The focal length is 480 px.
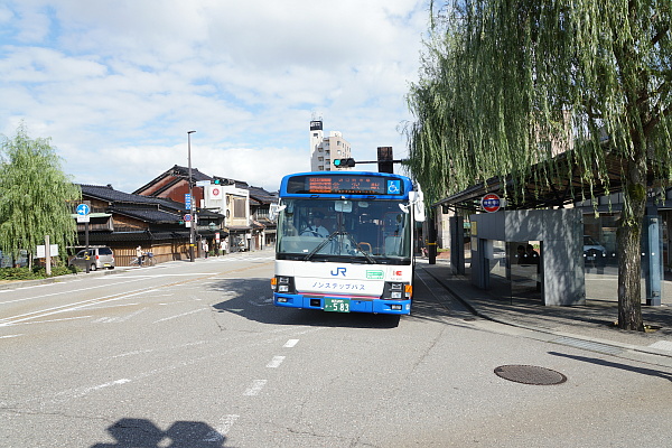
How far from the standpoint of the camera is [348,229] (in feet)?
29.2

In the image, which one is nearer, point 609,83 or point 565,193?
point 609,83

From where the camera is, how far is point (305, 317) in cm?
1038

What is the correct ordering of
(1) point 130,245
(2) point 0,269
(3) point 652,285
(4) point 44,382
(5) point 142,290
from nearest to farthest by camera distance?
(4) point 44,382
(3) point 652,285
(5) point 142,290
(2) point 0,269
(1) point 130,245

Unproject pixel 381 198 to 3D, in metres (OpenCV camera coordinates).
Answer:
(0.85, -0.47, 9.01)

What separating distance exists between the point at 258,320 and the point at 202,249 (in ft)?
135

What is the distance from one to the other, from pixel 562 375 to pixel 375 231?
3.89m

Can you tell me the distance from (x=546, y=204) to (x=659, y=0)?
977 cm

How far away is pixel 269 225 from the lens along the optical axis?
72750 mm

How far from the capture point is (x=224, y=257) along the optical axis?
165 ft

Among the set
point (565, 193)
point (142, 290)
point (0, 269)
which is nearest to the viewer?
point (565, 193)

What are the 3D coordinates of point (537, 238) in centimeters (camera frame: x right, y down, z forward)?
(488, 34, 1162)

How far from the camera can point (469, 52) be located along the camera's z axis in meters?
9.30

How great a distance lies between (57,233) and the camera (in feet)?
82.3

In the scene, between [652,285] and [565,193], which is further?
[565,193]

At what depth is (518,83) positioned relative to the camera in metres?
8.34

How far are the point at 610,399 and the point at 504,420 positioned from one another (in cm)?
153

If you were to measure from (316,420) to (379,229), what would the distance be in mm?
4698

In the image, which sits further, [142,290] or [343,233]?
[142,290]

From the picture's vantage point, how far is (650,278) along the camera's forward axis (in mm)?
11305

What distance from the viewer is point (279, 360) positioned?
6.79 metres

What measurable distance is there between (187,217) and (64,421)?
39666 millimetres

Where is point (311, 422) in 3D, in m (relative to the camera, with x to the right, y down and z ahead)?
(-0.23, 1.88, 4.54)
